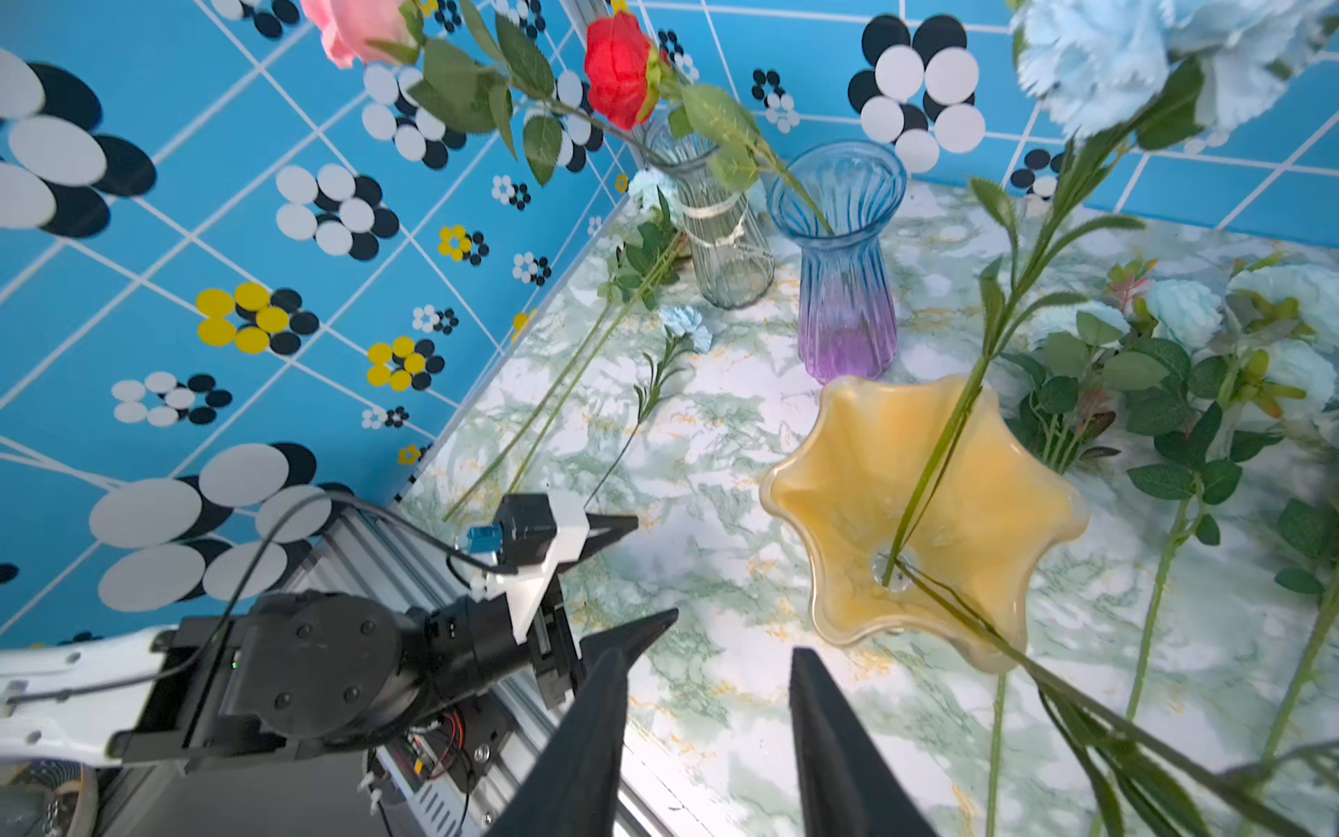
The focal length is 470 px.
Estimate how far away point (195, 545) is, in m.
0.534
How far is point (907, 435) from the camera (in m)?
0.281
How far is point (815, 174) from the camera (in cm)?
38.6
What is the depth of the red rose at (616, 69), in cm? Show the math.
Actual span ≈ 5.0 cm
Edges: (585, 67), (646, 72)
Span in the image = √((646 - 585)² + (72 - 67)²) = 61 px
Depth = focal length · actual span / span in the image = 470 · 5.0 / 61 = 38.5 cm
